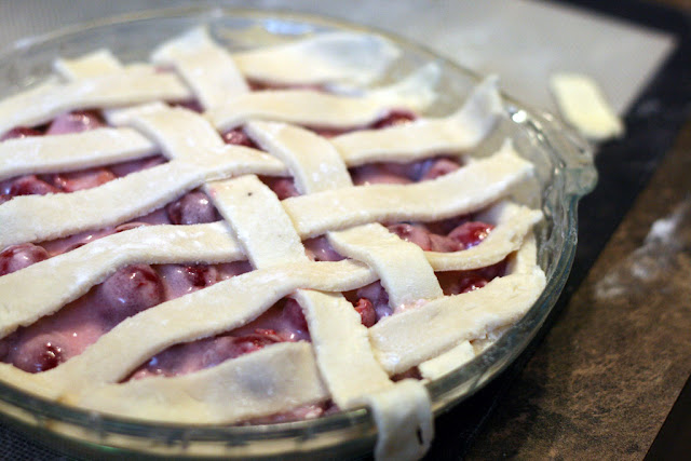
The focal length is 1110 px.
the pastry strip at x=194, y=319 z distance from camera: 353 millimeters
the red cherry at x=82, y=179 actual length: 23 millimeters
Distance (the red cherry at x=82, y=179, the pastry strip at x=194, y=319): 93 millimeters
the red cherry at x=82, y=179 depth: 415 millimeters
